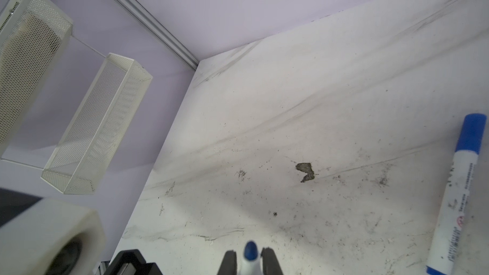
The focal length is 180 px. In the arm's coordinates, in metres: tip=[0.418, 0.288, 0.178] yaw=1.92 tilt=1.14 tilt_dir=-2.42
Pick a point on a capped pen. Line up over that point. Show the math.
Capped pen: at (456, 200)
Where the gripper would land: (245, 258)
Gap right in the picture ≈ 0.113 m
Gap up in the picture ≈ 0.041 m
Picture right, in the arm's axes = (cos(yaw), sin(yaw)) = (cos(1.92), sin(1.92)) = (-0.342, 0.940)
Picture up, in the arm's axes = (-sin(yaw), cos(yaw)) = (-0.940, -0.342)
Move = gap right × picture right + gap up × picture up = 0.113 × (-0.342, 0.940) + 0.041 × (-0.940, -0.342) = (-0.077, 0.092) m
Goal = tip + move = (0.418, 0.288) + (-0.077, 0.092) = (0.341, 0.380) m
Distance to move = √((-0.077)² + 0.092²) = 0.120 m
Lined up before moving (within 0.02 m)? 0.120 ≥ 0.02, so no
